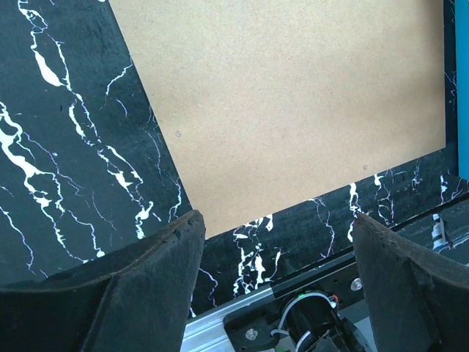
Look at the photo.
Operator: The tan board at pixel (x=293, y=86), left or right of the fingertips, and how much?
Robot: 13 millimetres to the right
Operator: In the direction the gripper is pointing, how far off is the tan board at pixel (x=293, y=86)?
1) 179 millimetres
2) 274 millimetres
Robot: 1)
